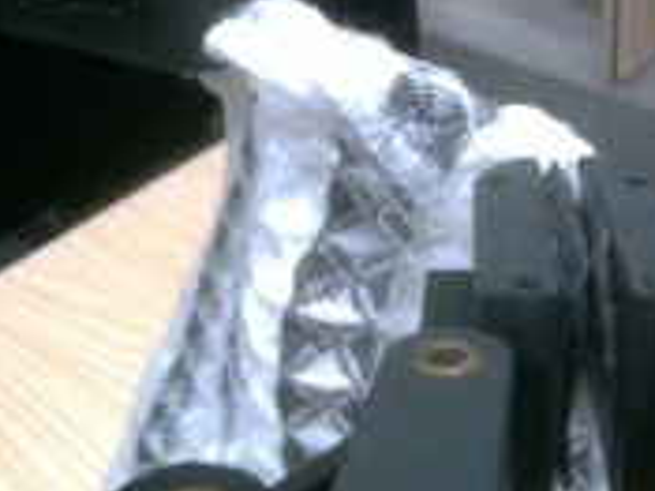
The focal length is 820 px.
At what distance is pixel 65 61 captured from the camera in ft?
4.19

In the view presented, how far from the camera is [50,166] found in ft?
4.37

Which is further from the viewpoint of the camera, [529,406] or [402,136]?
[402,136]

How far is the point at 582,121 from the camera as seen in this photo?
65.47 inches

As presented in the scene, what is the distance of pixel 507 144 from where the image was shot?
0.398ft

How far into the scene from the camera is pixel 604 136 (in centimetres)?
161.2

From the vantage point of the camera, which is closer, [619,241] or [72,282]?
[619,241]

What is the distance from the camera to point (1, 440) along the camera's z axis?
500 millimetres

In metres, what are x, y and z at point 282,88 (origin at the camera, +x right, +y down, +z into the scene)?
(-0.007, -0.026, 0.136)

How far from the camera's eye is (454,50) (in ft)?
6.51

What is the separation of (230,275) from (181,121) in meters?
1.41

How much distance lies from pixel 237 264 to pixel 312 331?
0.02 meters

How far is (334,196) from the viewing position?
125 mm

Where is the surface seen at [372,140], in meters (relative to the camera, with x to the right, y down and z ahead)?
(0.007, -0.016, 0.122)

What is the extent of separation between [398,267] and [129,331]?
0.45m

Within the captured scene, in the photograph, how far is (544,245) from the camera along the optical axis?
8.5cm

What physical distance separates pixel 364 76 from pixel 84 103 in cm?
127.1

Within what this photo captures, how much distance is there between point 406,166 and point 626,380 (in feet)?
0.17

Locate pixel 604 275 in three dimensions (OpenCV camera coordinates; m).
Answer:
(0.029, 0.003, 0.083)

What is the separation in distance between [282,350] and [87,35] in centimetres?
6.8

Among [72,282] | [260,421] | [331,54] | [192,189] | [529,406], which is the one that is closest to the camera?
[529,406]

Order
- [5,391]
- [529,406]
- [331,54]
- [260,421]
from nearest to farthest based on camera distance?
[529,406]
[260,421]
[331,54]
[5,391]

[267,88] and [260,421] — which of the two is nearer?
[260,421]
